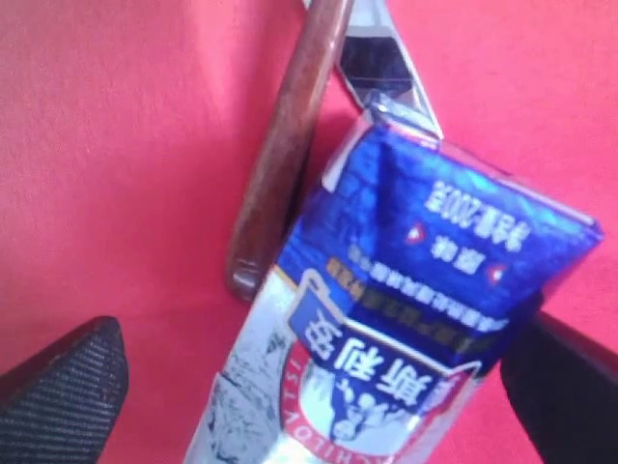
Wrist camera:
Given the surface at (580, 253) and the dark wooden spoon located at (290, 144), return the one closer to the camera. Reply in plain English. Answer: The closer one is the surface at (580, 253).
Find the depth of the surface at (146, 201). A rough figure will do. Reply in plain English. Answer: Somewhere near 5 inches.
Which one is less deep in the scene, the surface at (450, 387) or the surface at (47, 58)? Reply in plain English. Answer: That would be the surface at (450, 387).
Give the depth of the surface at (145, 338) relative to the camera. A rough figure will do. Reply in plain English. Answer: The surface at (145, 338) sits about 6 inches away.
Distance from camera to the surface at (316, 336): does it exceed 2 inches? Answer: Yep.
